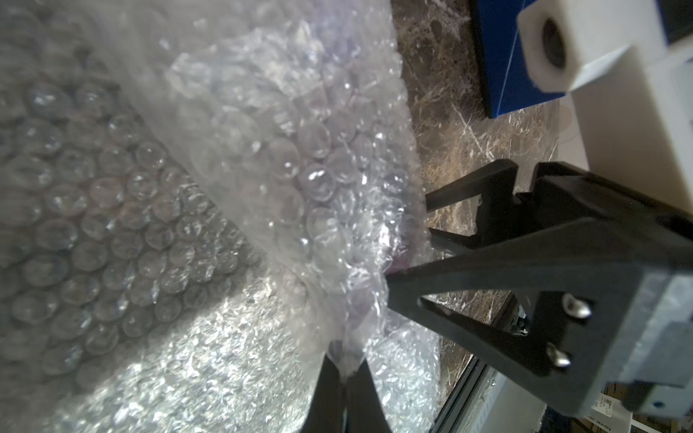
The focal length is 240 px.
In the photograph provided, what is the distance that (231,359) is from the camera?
123 mm

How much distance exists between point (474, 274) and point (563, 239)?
1.16 inches

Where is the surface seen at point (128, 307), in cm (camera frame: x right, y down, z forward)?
(-8.5, 3.4, 9.5)

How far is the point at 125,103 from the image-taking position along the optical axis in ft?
0.29

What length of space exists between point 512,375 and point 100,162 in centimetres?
17.3

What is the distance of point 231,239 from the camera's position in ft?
0.38

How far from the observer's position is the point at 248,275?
0.406 ft

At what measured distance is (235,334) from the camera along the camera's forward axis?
0.12m

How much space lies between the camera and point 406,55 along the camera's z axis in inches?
7.16

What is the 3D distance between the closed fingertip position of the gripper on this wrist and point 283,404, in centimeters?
8.2

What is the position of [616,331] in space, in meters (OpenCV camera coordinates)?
(0.083, 0.033, 0.073)

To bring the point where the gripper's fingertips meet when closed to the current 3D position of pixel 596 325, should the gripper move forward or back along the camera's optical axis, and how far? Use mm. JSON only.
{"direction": "back", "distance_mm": 18}

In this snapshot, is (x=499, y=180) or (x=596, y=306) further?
(x=499, y=180)

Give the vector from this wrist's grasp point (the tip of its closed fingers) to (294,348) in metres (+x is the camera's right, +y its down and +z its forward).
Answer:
(-0.030, 0.024, 0.050)

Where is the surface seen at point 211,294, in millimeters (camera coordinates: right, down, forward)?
(-62, 35, 114)

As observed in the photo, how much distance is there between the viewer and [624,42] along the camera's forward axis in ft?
0.24

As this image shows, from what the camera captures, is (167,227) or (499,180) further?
(499,180)

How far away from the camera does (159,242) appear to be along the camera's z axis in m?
0.10

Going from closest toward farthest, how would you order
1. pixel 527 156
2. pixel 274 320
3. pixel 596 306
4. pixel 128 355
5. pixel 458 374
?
pixel 596 306 < pixel 128 355 < pixel 274 320 < pixel 458 374 < pixel 527 156

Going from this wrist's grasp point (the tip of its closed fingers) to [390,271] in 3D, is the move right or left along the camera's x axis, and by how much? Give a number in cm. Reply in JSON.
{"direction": "right", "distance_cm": 2.1}

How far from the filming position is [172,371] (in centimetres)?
10.7

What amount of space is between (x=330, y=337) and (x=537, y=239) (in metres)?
0.08

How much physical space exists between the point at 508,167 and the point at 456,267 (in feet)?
0.28

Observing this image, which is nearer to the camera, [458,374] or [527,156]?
[458,374]

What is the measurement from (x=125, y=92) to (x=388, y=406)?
0.569 ft

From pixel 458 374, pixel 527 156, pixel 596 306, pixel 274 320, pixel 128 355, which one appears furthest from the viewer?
pixel 527 156
